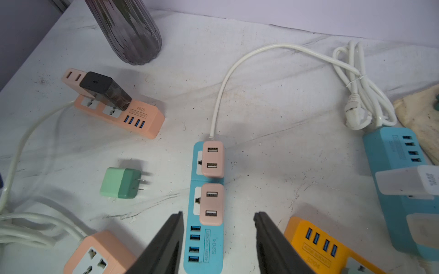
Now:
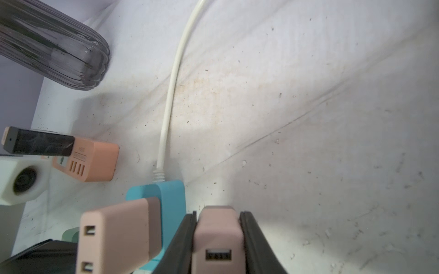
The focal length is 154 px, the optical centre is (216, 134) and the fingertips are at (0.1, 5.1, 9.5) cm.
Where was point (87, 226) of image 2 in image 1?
[210, 147]
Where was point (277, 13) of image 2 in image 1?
[284, 79]
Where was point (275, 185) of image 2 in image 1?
[274, 155]
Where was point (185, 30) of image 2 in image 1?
[234, 64]
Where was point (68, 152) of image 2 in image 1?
[125, 107]
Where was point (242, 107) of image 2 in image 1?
[262, 117]
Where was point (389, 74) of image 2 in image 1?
[321, 121]
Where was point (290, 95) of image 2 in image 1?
[285, 118]
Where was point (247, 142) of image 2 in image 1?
[262, 134]
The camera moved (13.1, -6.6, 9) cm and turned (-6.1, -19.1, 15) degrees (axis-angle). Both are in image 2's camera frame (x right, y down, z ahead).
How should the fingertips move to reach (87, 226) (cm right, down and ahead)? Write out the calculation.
Same point in image 1: (210, 147)
Lens distortion: small
Corrected for the turn = (210, 147) rotated by (6.1, 19.1, -15) degrees = (264, 125)
Disparity in x = 264 - 87 = 177 px
Pixels from centre = 264 - 216 = 48 px
Depth = (focal length * move right - pixels from centre * move ahead) / disparity = (154 * 13.1 - 48 * 9) / 177 = (2017.4 - 432) / 177 = 1585.4 / 177 = 9.0 cm
Right of the camera ~ -7.6 cm
Down from the camera ~ 5.0 cm
Offset = (right, down, depth) - fingertips = (-7.6, 5.0, 9.0) - (0.1, 5.1, 9.5) = (-7.7, -0.1, -0.5) cm
If I closed now, would that point be between the fingertips? no
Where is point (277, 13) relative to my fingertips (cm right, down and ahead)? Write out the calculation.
Same point in image 1: (284, 79)
Lens distortion: small
Corrected for the turn = (284, 79) rotated by (6.1, 19.1, -15) degrees = (339, 15)
Disparity in x = 339 - 277 = 62 px
Pixels from centre = 339 - 216 = 123 px
Depth = (focal length * move right - pixels from centre * move ahead) / disparity = (154 * 13.1 - 123 * 9) / 62 = (2017.4 - 1107) / 62 = 910.4 / 62 = 14.7 cm
Right of the camera ~ 5.8 cm
Down from the camera ~ -10.8 cm
Offset = (right, down, depth) - fingertips = (5.8, -10.8, 14.7) - (0.1, 5.1, 9.5) = (5.7, -15.9, 5.2) cm
If I closed now, would that point be between the fingertips? no
